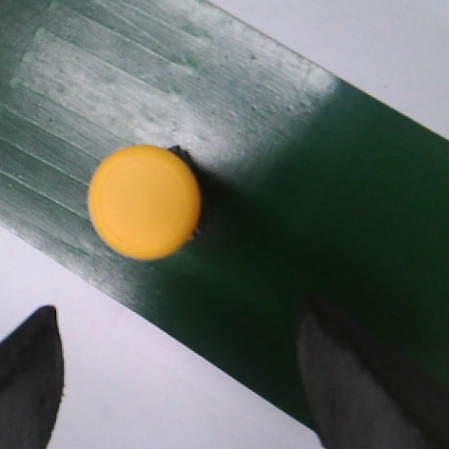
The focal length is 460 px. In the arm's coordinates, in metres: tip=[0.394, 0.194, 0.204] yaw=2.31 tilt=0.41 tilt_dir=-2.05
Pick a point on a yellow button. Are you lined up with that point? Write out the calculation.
Yellow button: at (145, 196)
Going straight down, the gripper lands at: (215, 279)
Offset right in the image ≈ -0.016 m
Offset up in the image ≈ 0.037 m
Image right, in the arm's axes = (cos(yaw), sin(yaw)) = (cos(2.31), sin(2.31)) = (-0.674, 0.739)
Image up, in the arm's axes = (-sin(yaw), cos(yaw)) = (-0.739, -0.674)
Move = offset right × image right + offset up × image up = -0.016 × (-0.674, 0.739) + 0.037 × (-0.739, -0.674) = (-0.017, -0.037) m
Target = tip + move = (0.394, 0.194) + (-0.017, -0.037) = (0.377, 0.157) m
Distance to move = √((-0.017)² + (-0.037)²) = 0.041 m
Lined up (within 0.02 m)? 0.041 ≥ 0.02, so no
